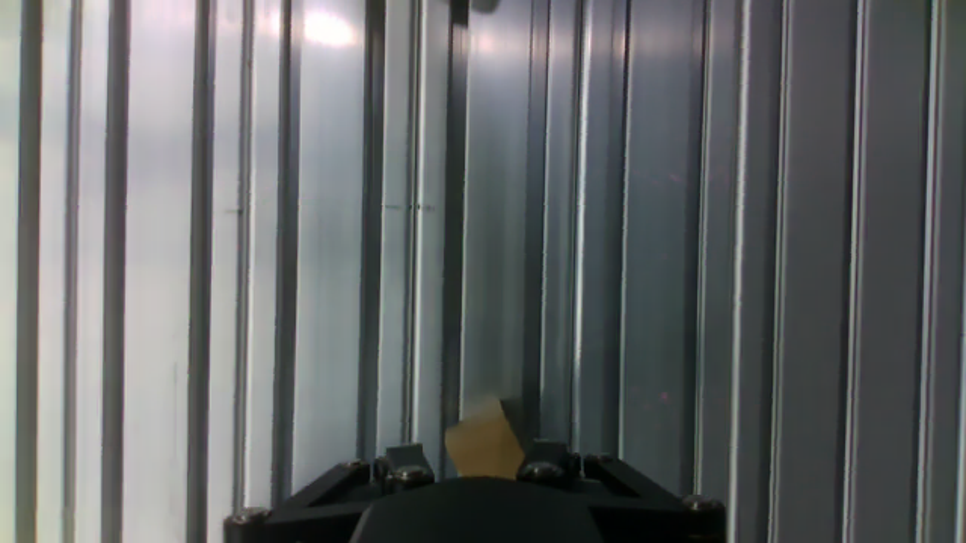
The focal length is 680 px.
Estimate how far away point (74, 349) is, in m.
0.324
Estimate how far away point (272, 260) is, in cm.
32.8
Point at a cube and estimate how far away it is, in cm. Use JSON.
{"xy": [483, 442], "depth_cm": 31.0}
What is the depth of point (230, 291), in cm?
32.7
